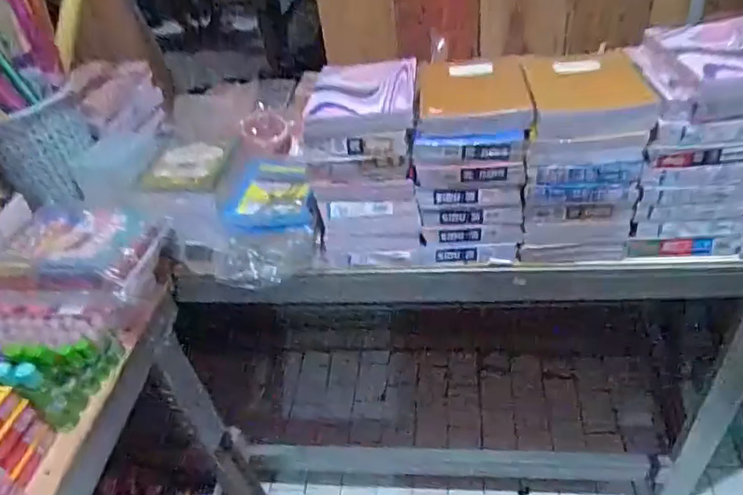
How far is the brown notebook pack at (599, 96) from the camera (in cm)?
84.9
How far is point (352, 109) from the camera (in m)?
0.863
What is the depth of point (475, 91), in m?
0.860
